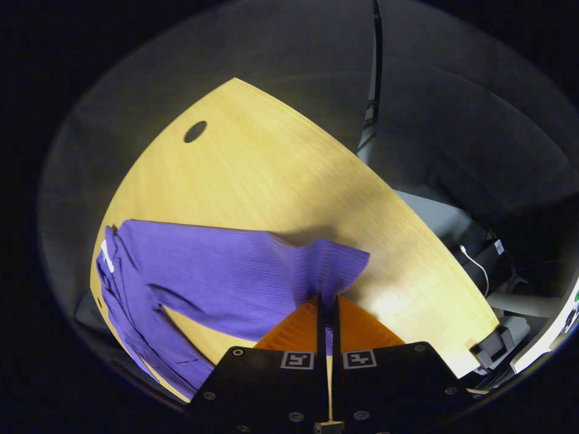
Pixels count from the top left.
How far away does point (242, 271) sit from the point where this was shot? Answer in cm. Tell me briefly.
The distance between the lens and point (242, 271) is 19.3 centimetres.

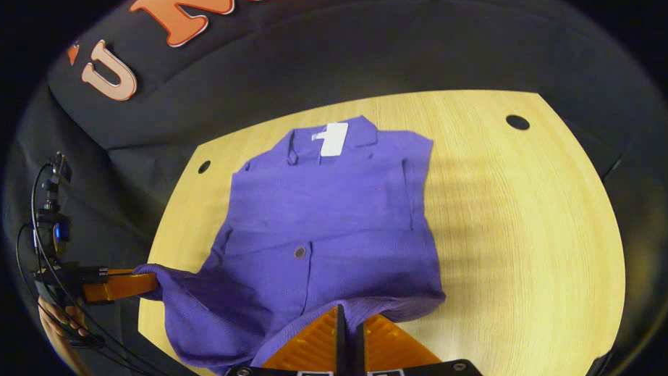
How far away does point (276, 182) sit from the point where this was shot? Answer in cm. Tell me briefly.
The distance between the lens and point (276, 182) is 45.4 centimetres.

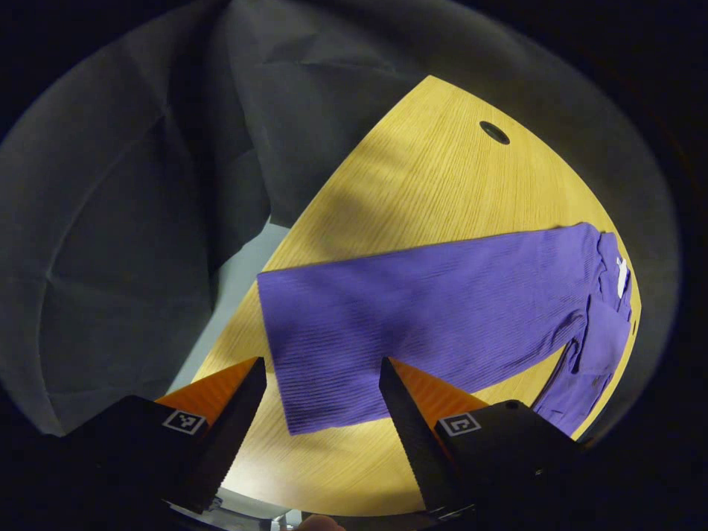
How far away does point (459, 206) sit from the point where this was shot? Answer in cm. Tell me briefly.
The distance between the lens and point (459, 206) is 21.6 centimetres.

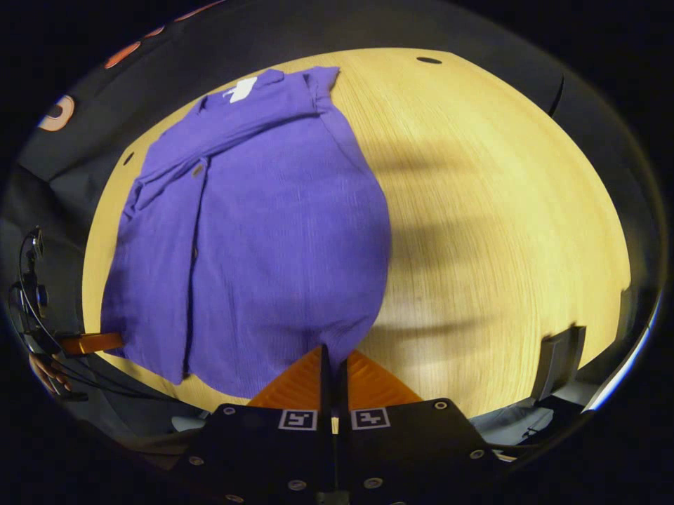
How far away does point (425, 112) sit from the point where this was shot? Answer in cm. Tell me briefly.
The distance between the lens and point (425, 112) is 20.9 centimetres.

